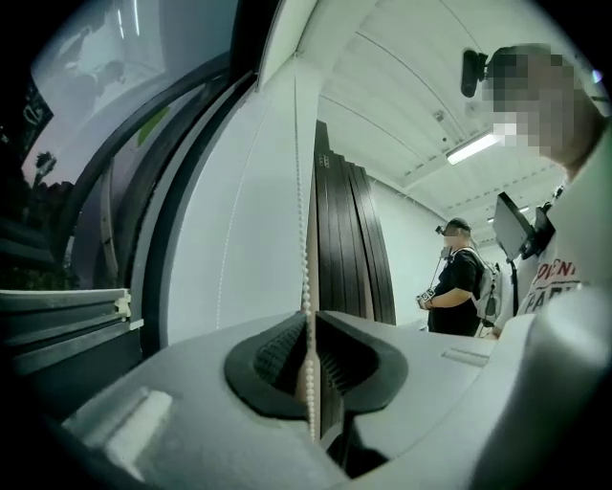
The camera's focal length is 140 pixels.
deeper object, point (325, 205) vs point (346, 150): point (346, 150)
farther from viewpoint point (413, 290) vs point (426, 200): point (426, 200)
camera range to point (370, 289) (m): 0.52
